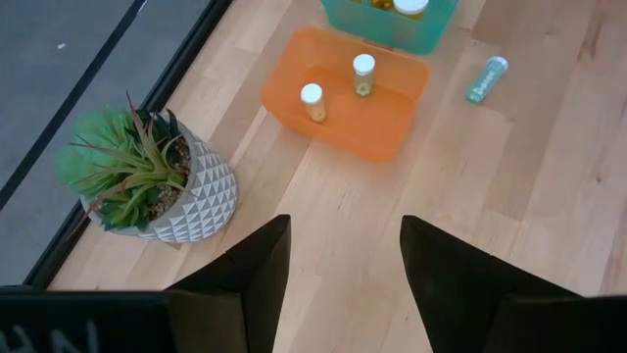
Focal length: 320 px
Operator: To have a horizontal scan of the image reach the white cap seen at (364,60) before the potted plant seen at (153,182), should it begin at the left or right edge?
Robot: right
Operator: If image x increased to the left instead, would the x of the potted plant seen at (153,182) minus the x of the white cap seen at (364,60) be negative or positive?
Robot: positive
Operator: To move the teal bin seen at (409,34) away from the middle of the image, do I slide it left or right?
Robot: right
